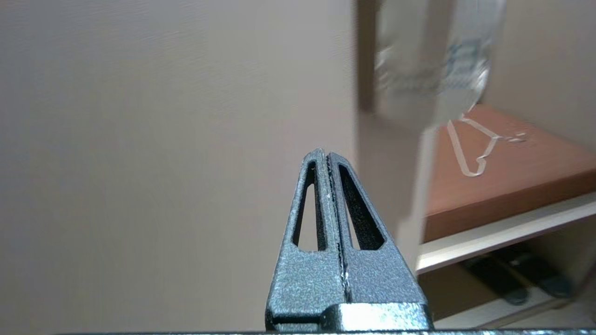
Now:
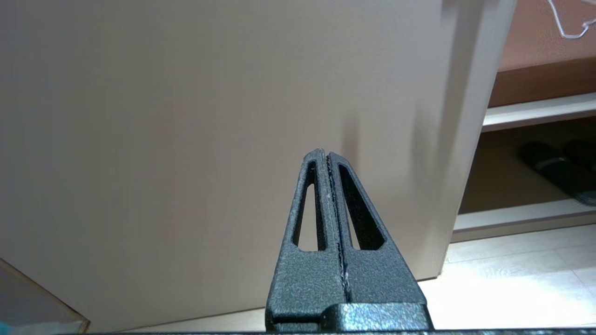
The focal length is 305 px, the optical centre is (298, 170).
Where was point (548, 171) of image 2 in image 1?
[474, 270]
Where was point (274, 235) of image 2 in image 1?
out of view
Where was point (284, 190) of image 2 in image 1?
out of view
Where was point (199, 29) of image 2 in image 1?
[77, 314]
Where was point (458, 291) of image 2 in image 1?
out of view
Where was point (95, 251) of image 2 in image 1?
out of view
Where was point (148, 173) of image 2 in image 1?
out of view
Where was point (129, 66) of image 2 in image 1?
out of view
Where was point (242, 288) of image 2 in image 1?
out of view
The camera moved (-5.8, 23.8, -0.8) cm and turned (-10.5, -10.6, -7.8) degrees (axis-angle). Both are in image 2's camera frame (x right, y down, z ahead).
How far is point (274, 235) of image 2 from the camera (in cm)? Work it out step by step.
Same point in image 1: out of view, so can't triangulate
Depth ≈ 64.4 cm
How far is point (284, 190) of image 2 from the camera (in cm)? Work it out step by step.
Same point in image 1: out of view, so can't triangulate
Depth ≈ 56.5 cm
